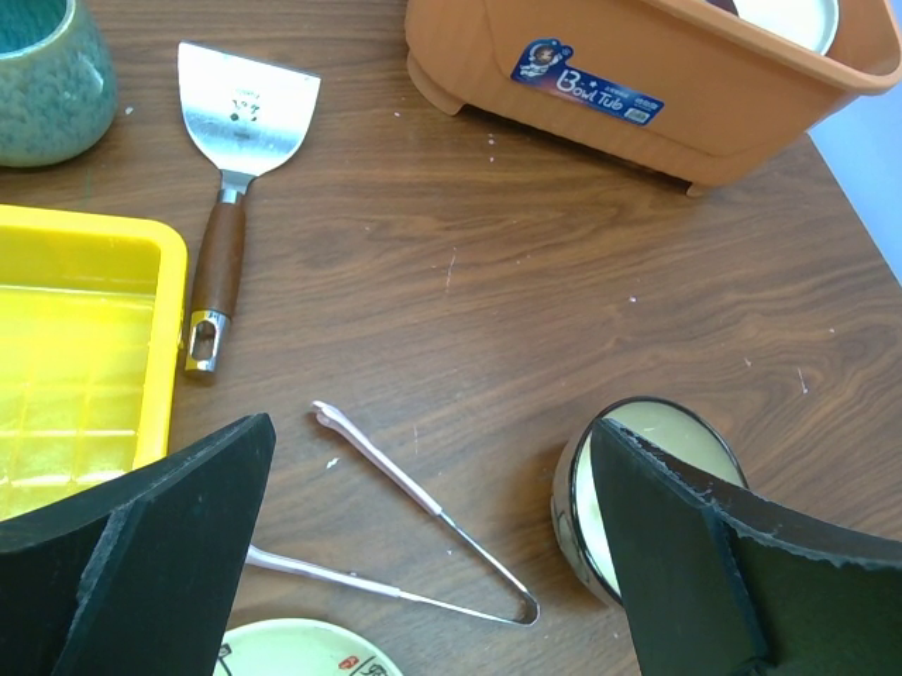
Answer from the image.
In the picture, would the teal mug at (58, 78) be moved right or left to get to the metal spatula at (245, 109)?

right

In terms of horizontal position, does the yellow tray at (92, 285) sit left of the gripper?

yes

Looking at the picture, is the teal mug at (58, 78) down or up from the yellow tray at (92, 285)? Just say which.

up

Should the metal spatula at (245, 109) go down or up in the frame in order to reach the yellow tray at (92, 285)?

down

